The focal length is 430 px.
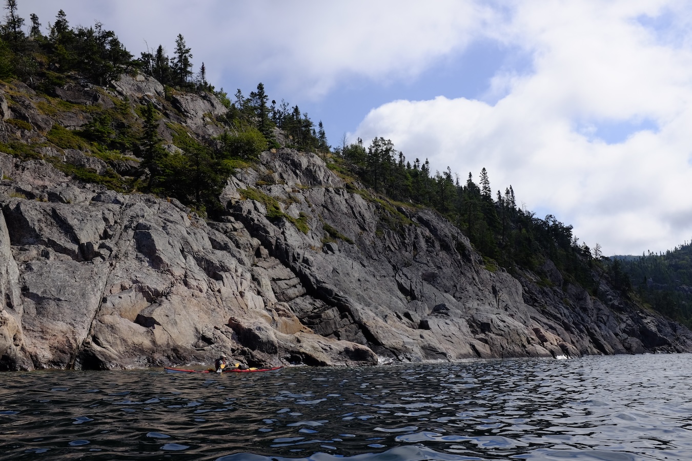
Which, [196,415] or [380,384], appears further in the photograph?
[380,384]

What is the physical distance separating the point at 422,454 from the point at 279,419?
4.69 metres

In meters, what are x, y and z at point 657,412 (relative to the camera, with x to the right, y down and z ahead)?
(9.83, 5.75, 13.51)

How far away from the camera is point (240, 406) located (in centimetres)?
1342

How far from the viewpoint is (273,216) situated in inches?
2201

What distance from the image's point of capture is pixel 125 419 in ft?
35.2

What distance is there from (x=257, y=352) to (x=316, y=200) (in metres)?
39.0

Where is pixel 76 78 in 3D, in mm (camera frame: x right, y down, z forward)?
(-44562, -25228, 70875)

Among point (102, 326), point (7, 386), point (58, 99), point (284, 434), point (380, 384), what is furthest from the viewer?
point (58, 99)

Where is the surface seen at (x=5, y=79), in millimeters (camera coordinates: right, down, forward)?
(-44952, -20020, 56625)

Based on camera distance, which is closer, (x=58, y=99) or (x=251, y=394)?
(x=251, y=394)

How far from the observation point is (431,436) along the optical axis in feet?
32.0

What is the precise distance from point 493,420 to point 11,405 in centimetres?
1358

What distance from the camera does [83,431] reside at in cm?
932

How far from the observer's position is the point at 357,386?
64.6ft

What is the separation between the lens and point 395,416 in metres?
12.3

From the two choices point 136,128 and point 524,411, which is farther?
point 136,128

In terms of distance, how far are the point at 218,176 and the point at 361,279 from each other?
73.2ft

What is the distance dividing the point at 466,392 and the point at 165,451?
13.4 meters

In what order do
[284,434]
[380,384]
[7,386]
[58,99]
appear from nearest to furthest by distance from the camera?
1. [284,434]
2. [7,386]
3. [380,384]
4. [58,99]

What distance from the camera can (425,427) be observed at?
35.2 feet

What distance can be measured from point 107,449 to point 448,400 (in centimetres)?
1146

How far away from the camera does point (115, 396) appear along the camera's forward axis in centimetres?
1456
